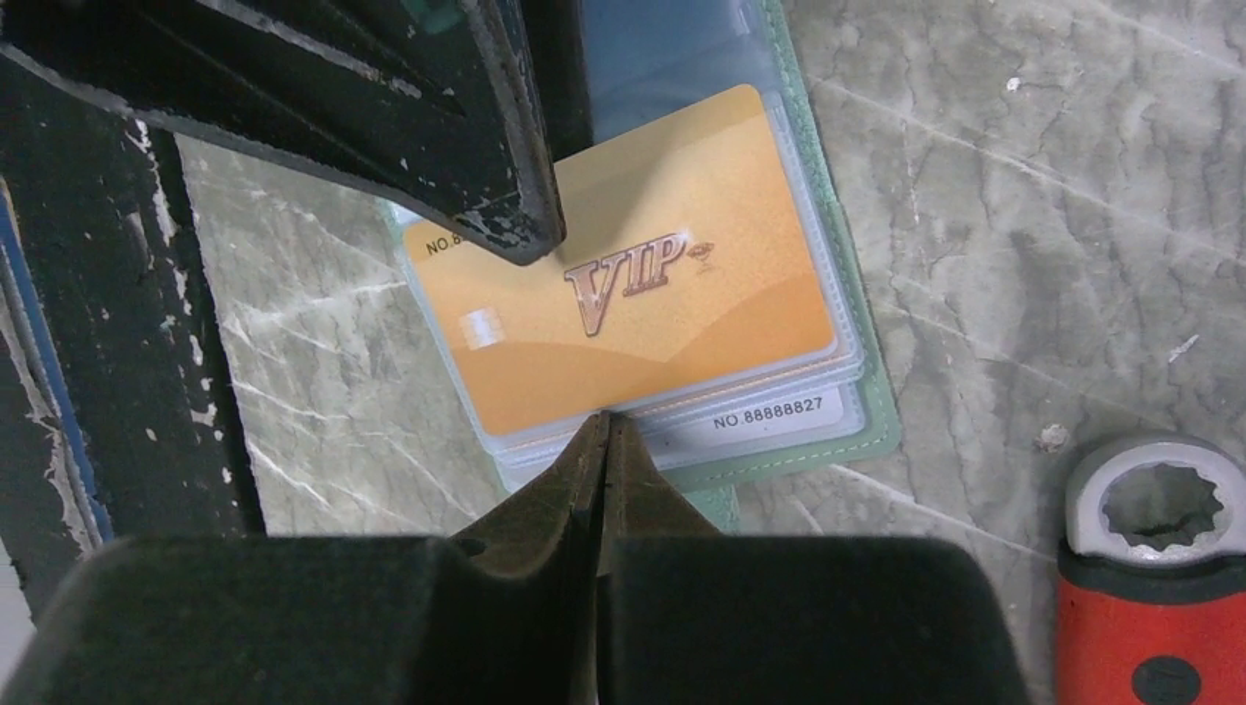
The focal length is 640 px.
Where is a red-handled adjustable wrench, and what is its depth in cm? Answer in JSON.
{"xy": [1152, 602], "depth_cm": 13.1}
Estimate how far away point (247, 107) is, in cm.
9.5
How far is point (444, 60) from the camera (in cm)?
8.9
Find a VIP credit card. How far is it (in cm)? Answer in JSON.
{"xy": [672, 301], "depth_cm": 13.9}
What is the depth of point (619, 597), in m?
0.031
